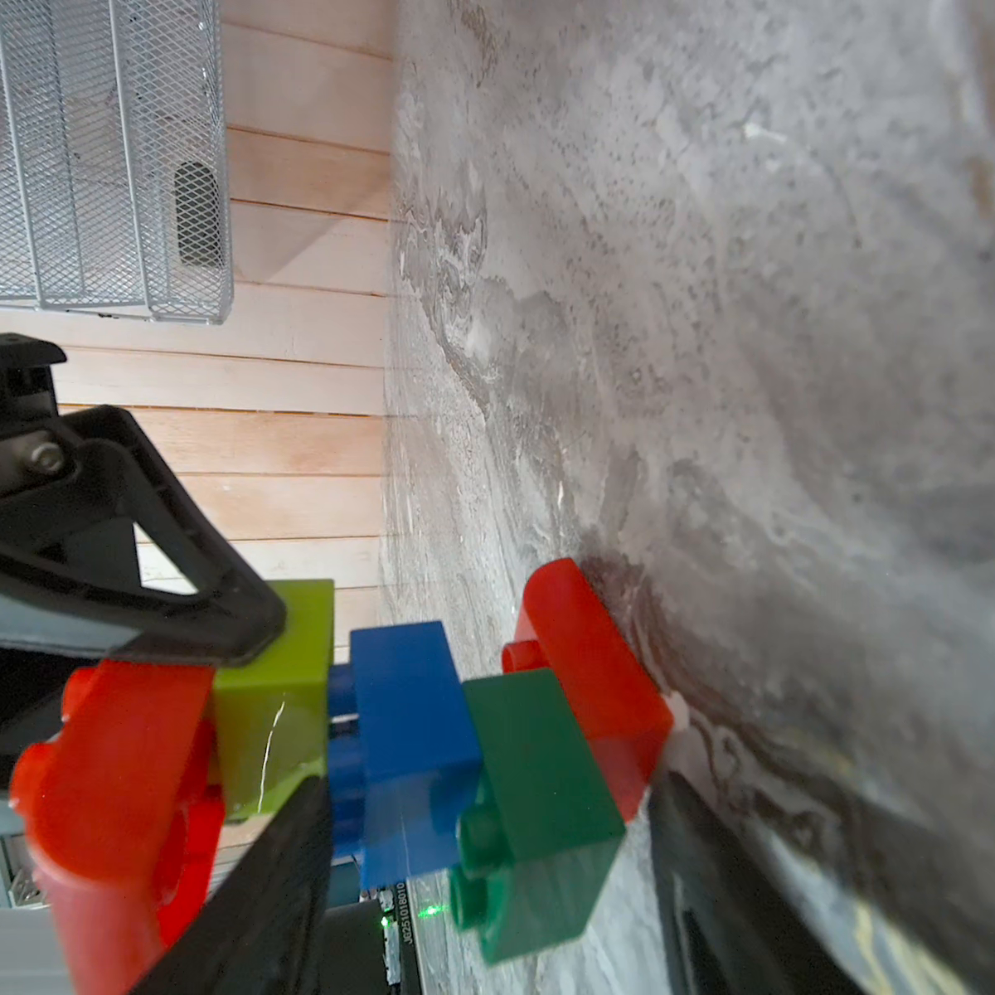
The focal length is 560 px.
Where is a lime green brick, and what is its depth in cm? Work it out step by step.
Pixel: (272, 723)
Edges: (212, 694), (325, 701)
Apparent size = sqrt((325 - 212)**2 + (701 - 694)**2) = 113 px
Physical size ~ 1.8 cm
Depth = focal length * physical size / apparent size = 560 * 1.8 / 113 = 8.9 cm
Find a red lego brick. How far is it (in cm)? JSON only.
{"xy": [570, 637], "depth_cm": 11.8}
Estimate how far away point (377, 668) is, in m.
0.102
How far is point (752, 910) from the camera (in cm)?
6.4
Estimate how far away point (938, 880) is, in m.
0.060
